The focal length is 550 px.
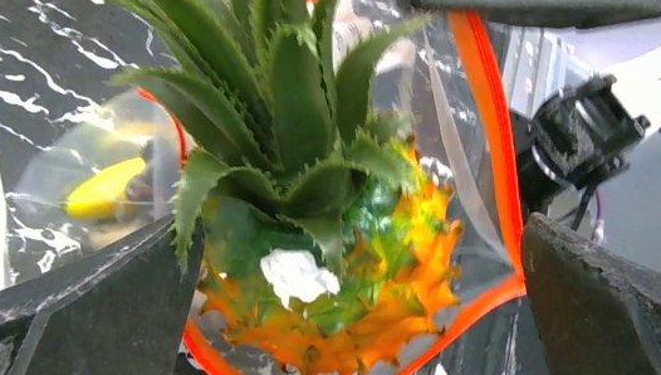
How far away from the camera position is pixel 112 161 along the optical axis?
41.9cm

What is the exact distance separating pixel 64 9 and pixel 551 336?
482 mm

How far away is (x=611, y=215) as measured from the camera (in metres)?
0.60

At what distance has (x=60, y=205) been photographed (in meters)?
0.39

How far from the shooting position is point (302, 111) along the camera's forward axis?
127mm

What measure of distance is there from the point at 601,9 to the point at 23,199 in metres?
0.37

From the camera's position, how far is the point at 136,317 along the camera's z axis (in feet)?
0.37

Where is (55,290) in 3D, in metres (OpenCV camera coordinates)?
(-0.046, 0.017, 0.094)

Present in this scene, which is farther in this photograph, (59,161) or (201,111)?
(59,161)

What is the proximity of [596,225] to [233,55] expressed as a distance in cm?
55.8

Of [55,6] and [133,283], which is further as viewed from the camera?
[55,6]

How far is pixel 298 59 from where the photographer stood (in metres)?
0.12

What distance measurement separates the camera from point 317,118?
0.427 ft

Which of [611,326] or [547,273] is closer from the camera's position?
[611,326]

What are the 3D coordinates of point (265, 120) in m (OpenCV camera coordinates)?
(-0.015, -0.016, 0.132)

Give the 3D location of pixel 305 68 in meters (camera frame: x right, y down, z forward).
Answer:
(-0.005, -0.026, 0.117)

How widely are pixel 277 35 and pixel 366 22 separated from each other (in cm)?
6.2

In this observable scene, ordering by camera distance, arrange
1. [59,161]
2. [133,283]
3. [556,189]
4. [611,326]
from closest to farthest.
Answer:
[611,326], [133,283], [59,161], [556,189]

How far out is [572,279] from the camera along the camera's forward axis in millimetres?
108

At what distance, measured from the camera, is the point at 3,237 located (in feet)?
0.76

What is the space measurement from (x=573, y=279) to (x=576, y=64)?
2.351 ft

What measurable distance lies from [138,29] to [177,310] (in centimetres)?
41.3

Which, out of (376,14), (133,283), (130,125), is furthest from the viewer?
(130,125)
